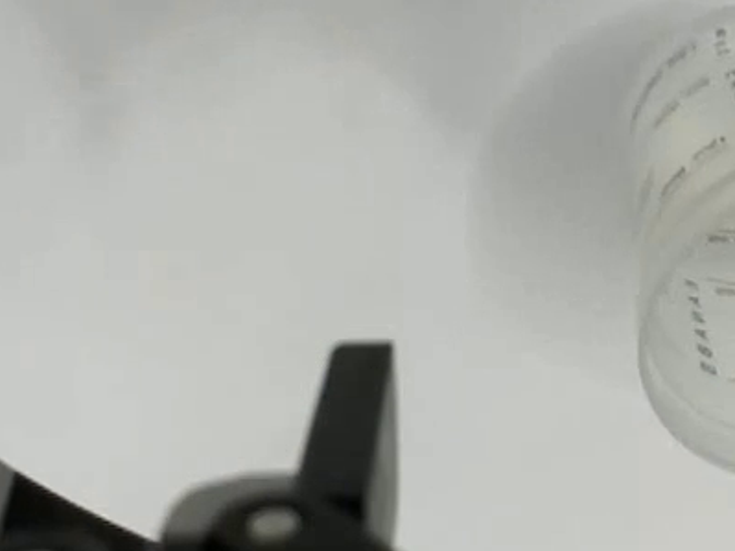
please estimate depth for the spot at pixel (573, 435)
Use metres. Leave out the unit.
0.468

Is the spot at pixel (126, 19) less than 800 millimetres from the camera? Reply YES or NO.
YES

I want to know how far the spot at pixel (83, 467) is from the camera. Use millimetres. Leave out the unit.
475

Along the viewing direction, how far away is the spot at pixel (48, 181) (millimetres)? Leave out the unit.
410

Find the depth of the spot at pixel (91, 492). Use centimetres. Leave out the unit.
48.2

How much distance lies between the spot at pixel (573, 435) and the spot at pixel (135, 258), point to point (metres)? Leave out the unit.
0.161

